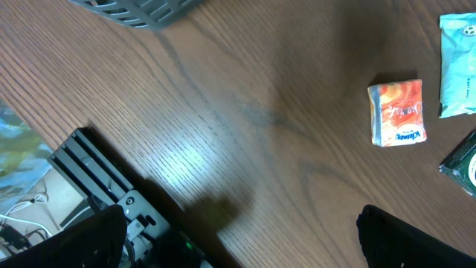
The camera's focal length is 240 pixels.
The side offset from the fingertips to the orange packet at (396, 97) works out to 0.175 m to the right.
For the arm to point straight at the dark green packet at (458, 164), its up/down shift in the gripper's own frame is 0.086 m down.
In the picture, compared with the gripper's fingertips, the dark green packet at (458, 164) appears higher.
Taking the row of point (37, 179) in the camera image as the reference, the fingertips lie below it.
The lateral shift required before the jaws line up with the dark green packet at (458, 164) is 0.263 m to the right.
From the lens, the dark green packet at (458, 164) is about 0.287 m away.
